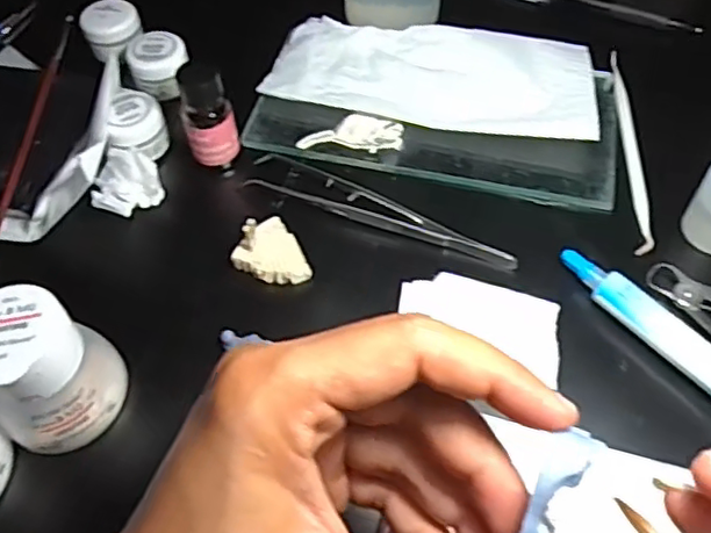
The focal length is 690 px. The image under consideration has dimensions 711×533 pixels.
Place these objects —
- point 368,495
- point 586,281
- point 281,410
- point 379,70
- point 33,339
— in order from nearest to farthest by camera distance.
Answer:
point 281,410, point 368,495, point 33,339, point 586,281, point 379,70

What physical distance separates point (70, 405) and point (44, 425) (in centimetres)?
1.2

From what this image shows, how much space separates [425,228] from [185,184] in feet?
0.440

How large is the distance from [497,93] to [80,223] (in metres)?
0.238

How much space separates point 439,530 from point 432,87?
0.840 feet

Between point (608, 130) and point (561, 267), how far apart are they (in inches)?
3.99

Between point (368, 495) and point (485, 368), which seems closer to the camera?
point (485, 368)

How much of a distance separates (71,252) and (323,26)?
7.83 inches

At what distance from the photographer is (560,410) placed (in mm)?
182

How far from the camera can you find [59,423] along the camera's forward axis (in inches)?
10.90

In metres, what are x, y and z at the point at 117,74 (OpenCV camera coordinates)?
(-0.132, -0.107, 0.381)

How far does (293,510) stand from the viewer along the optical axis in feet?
0.570

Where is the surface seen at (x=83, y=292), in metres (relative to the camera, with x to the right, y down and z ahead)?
(-0.144, 0.013, 0.372)

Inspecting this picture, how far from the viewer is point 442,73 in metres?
0.398

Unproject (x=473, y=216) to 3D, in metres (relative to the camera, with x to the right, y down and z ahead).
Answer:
(0.059, -0.025, 0.344)

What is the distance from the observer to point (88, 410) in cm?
28.4

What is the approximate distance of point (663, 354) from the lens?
0.298 meters

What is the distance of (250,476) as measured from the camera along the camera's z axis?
0.560ft

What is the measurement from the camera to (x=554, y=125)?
0.368 m

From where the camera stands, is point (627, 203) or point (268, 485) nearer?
point (268, 485)

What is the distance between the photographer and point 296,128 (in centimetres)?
38.4

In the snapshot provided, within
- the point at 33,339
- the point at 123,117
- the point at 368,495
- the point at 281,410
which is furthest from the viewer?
the point at 123,117

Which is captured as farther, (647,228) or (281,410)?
(647,228)
